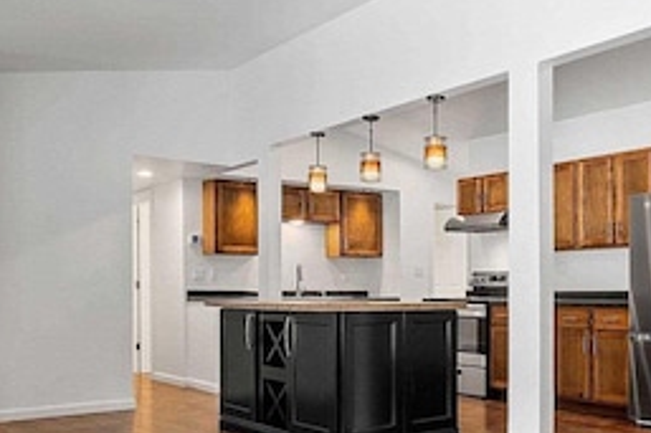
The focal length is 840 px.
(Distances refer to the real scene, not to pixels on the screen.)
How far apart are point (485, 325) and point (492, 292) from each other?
0.63 metres

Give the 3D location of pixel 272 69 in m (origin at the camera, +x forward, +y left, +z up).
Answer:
(6.96, 0.40, 1.15)

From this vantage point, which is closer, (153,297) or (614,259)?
(614,259)

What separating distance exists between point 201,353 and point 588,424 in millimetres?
4068

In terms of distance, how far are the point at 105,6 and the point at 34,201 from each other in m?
2.09

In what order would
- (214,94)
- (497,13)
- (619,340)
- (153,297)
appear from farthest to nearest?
1. (153,297)
2. (214,94)
3. (619,340)
4. (497,13)

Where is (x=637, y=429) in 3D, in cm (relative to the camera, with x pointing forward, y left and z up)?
(570, -223, -152)

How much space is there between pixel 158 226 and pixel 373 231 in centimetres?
237

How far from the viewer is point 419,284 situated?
9.74m

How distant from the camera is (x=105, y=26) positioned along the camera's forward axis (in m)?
5.91

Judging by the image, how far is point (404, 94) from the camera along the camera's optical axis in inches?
209

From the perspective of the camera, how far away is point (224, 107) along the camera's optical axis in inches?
302

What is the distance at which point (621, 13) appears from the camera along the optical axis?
151 inches

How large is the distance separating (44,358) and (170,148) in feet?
6.60

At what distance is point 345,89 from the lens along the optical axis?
595 centimetres

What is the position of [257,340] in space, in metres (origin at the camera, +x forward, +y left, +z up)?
(5.63, 0.44, -0.84)

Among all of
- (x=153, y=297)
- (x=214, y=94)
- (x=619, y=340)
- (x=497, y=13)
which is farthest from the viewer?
(x=153, y=297)

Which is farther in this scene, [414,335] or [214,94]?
[214,94]

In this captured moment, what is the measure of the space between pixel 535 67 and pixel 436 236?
5.67m

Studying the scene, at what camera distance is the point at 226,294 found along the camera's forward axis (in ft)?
28.7

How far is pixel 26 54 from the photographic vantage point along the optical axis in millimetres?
6414

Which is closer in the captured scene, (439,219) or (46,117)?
(46,117)

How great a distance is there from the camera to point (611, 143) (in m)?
7.30
